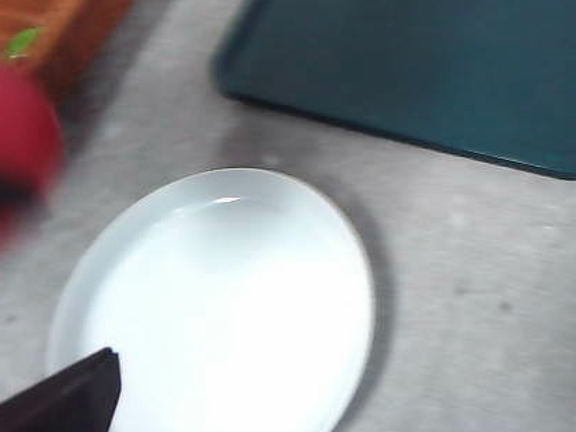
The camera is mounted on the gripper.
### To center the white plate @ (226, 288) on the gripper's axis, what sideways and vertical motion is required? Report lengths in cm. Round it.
It's 7cm left and 10cm down in the gripper's frame.

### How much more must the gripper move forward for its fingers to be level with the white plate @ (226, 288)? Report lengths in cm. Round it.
Close to 22cm.

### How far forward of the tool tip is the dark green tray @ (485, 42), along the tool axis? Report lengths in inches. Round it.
Close to 12in.

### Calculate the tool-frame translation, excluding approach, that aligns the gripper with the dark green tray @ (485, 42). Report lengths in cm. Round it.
It's 8cm right and 3cm up.

